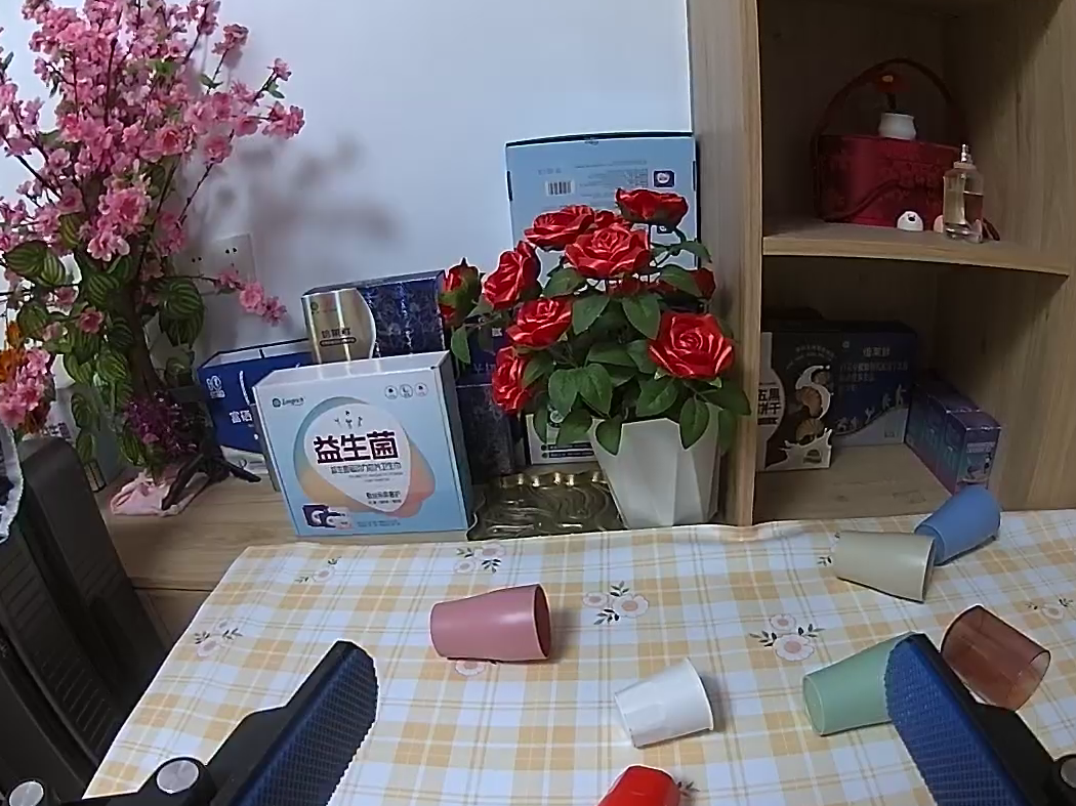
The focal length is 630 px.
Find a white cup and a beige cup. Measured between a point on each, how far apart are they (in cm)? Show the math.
White cup: pixel (662, 703), depth: about 46.4 cm
Beige cup: pixel (882, 563), depth: about 62.1 cm
Gap in the image plane: about 25.5 cm
Depth gap = 62.1 - 46.4 = 15.7 cm
Straight-line distance = sqrt(gap in the image plane^2 + depth gap^2) = sqrt(25.5^2 + 15.7^2) = 29.9 cm
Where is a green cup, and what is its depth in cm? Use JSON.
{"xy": [846, 686], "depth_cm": 46.0}
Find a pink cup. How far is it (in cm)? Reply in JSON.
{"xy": [492, 621], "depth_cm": 55.0}
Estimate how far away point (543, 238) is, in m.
0.61
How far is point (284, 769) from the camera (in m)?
0.08
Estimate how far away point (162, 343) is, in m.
0.96
